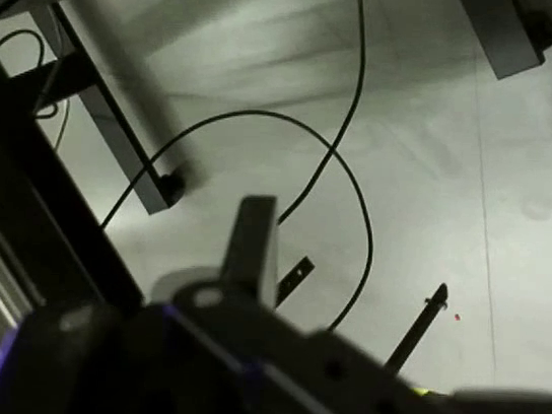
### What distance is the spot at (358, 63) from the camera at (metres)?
The spot at (358, 63) has a depth from the camera of 1.13 meters.

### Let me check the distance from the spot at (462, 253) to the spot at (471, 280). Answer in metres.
Measured point to point, the spot at (462, 253) and the spot at (471, 280) are 0.05 meters apart.

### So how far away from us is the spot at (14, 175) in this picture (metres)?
The distance between the lens and the spot at (14, 175) is 0.26 meters.

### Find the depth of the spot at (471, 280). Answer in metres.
The camera is separated from the spot at (471, 280) by 1.24 meters.

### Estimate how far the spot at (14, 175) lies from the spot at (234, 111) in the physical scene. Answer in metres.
The spot at (234, 111) and the spot at (14, 175) sit about 1.07 meters from each other.

